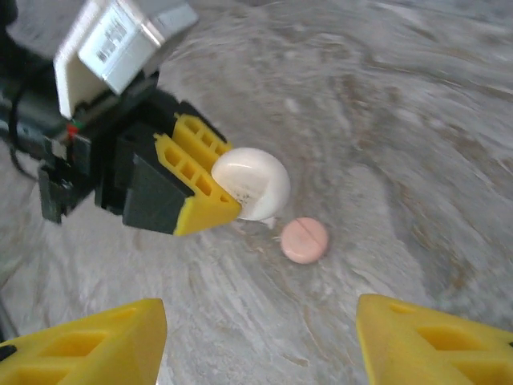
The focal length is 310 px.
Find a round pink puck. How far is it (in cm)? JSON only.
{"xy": [305, 236], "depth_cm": 32.5}
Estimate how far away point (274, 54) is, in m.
0.513
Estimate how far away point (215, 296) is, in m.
0.338
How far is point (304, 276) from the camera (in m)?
0.326
